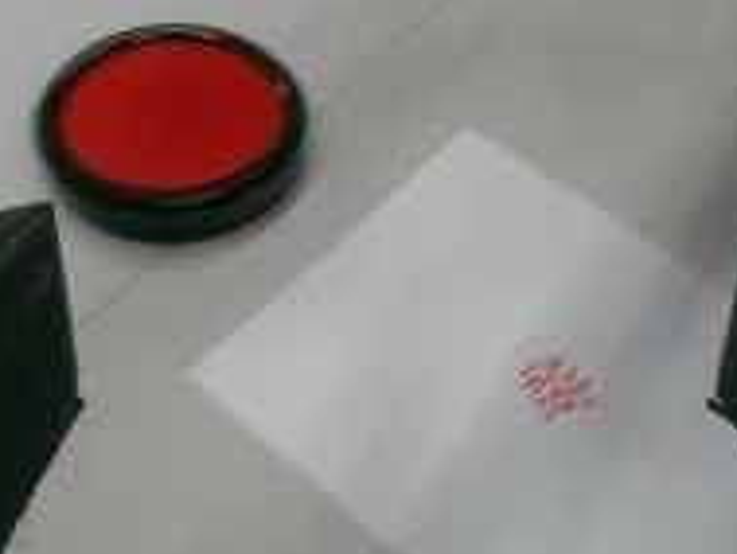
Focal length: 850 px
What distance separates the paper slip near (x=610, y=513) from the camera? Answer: 17.5cm.
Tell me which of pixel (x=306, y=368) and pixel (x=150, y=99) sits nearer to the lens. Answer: Pixel (x=306, y=368).
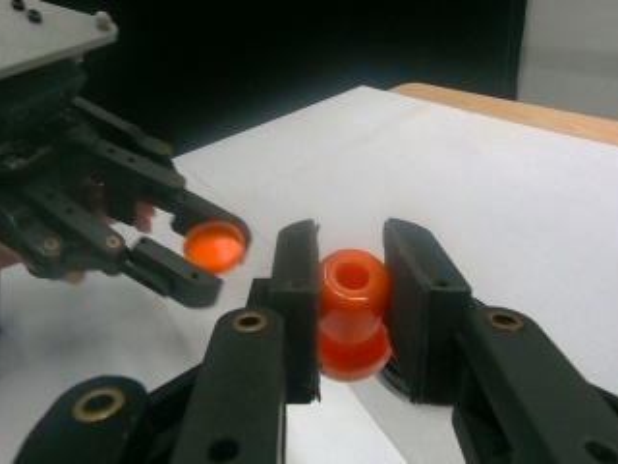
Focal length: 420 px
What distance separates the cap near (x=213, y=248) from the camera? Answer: 18.8cm.
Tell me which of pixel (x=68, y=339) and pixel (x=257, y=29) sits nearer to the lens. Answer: Pixel (x=68, y=339).
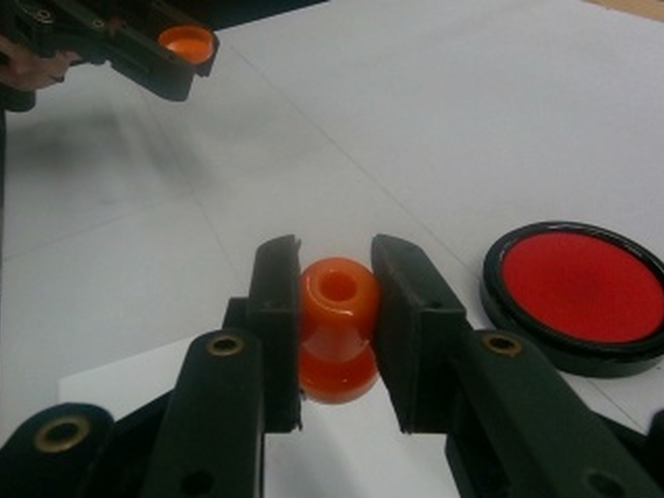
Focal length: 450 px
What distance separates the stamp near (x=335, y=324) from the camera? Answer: 9.1cm.
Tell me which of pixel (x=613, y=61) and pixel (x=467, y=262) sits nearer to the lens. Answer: Pixel (x=467, y=262).
